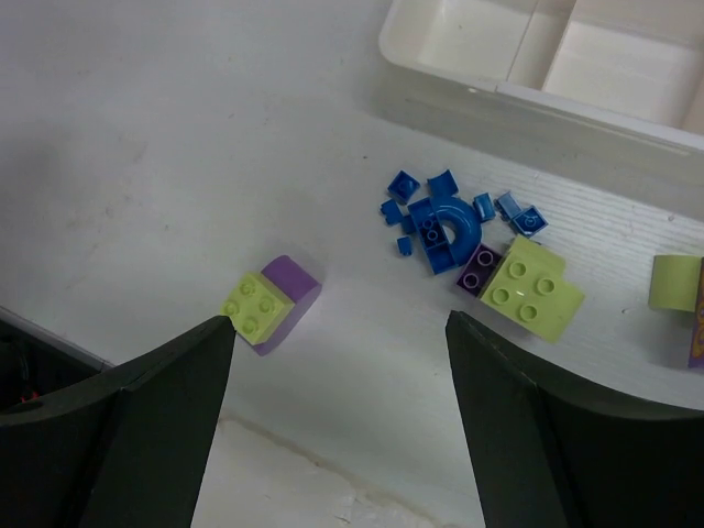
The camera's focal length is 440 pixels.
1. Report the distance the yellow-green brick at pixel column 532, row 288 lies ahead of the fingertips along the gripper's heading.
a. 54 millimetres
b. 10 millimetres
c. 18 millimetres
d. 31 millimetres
a
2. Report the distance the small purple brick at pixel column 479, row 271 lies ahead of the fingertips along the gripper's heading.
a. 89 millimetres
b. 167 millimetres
a
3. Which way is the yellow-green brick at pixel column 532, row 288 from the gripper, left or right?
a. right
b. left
a
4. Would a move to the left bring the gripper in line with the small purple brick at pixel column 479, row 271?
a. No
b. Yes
a
